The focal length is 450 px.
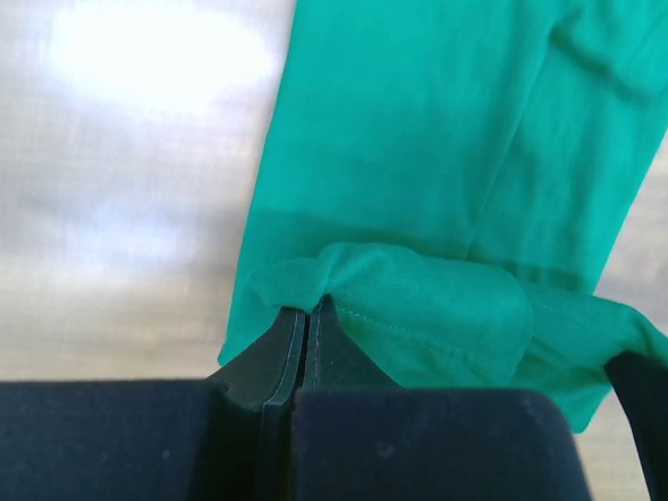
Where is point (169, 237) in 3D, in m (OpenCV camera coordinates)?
(-0.083, -0.007, 0.223)

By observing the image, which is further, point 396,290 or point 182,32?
point 182,32

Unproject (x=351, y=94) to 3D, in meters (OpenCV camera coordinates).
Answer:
(0.008, -0.072, 0.205)

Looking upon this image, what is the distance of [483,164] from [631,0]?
97 mm

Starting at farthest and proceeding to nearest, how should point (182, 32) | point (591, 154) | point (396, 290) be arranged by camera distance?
point (591, 154) > point (182, 32) > point (396, 290)

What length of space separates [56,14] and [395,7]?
0.485 feet

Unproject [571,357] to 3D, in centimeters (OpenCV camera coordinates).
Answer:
(10.5, 4.7, 19.5)

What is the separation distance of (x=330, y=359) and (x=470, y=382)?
112 mm

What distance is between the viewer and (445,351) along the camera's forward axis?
17.6 centimetres

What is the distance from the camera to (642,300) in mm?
261

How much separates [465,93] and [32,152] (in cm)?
20.5

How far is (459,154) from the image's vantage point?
0.713 ft

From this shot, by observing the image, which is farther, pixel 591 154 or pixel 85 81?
pixel 591 154

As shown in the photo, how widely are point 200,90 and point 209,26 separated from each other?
2.8cm

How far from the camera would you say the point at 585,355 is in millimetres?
194

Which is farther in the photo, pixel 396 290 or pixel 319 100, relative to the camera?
pixel 319 100

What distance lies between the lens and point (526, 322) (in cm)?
17.7

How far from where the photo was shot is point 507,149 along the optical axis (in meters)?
0.22

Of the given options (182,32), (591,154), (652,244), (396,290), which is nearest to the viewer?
(396,290)

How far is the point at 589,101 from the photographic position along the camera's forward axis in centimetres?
21.9

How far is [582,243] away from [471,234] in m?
0.06

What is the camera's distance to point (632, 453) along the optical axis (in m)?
0.30

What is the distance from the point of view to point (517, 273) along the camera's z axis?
23.8cm
